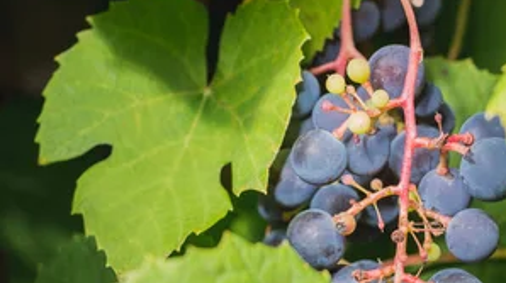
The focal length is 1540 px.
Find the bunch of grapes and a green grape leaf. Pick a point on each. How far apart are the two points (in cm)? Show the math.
Bunch of grapes: at (386, 185), depth ≈ 45.3 cm
Green grape leaf: at (170, 117), depth ≈ 48.5 cm
Difference across the image ≈ 7.1 cm
Depth difference = 48.5 − 45.3 = 3.2 cm
Distance = √(difference across the image² + depth difference²) = √(7.1² + 3.2²) = 7.8 cm
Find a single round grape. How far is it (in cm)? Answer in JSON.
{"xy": [491, 170], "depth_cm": 42.3}
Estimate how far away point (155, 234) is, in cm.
45.8
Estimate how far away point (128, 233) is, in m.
0.460
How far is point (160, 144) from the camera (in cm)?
47.9
